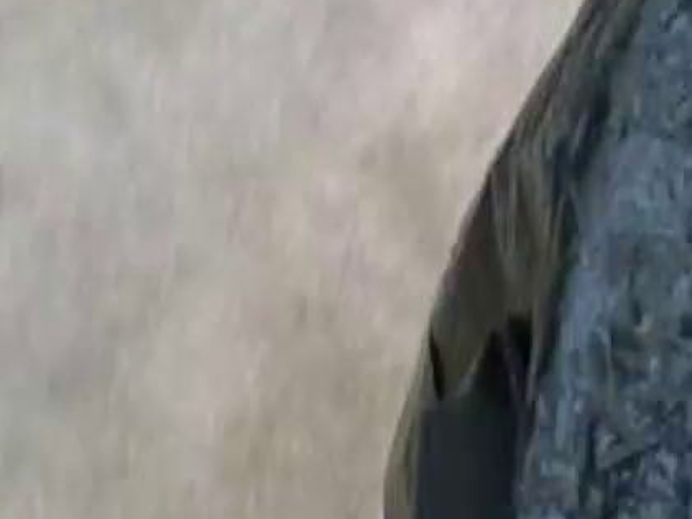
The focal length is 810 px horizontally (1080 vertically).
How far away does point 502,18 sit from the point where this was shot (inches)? About 24.6 inches.
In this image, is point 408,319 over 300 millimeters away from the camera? Yes.
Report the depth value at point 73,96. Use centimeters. About 52.4 centimeters.
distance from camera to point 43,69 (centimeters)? About 52.9 centimeters.
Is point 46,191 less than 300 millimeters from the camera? No.
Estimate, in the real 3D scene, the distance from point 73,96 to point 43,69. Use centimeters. About 2.3 centimeters.
